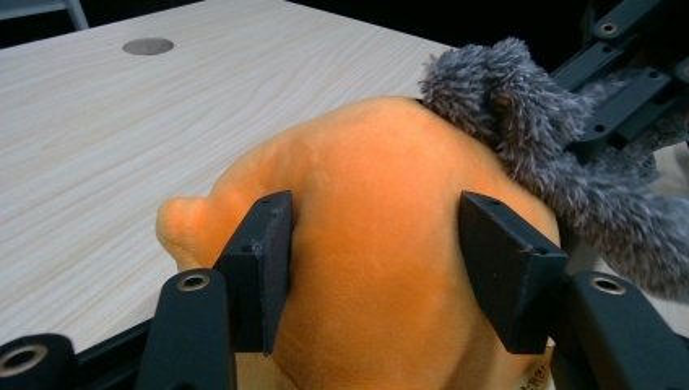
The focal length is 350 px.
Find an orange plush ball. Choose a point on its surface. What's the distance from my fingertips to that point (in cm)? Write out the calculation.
Where the fingertips would meet: at (374, 218), depth ≈ 11.4 cm
Orange plush ball: at (385, 329), depth ≈ 8.2 cm
Forward = object depth - fingertip depth = 8.2 - 11.4 = -3.2 cm
Right of the fingertips ≈ 0.0 cm
Down from the fingertips ≈ 2.4 cm
Distance = √(forward² + right² + down²) = √((-3.2)² + 0.0² + 2.4²) = 4.0 cm
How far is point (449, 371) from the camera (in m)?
0.08
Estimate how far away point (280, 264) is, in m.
0.08
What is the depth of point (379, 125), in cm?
9.9
